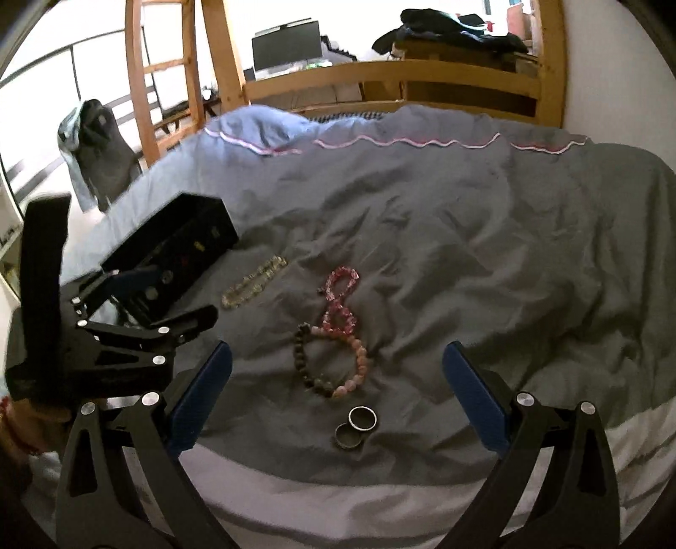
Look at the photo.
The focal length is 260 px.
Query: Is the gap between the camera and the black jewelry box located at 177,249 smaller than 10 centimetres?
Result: No
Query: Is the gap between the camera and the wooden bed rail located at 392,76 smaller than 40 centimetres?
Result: No
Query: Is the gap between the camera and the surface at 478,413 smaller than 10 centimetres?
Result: Yes
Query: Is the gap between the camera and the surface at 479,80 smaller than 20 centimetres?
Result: No
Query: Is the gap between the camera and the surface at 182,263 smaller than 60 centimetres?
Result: Yes
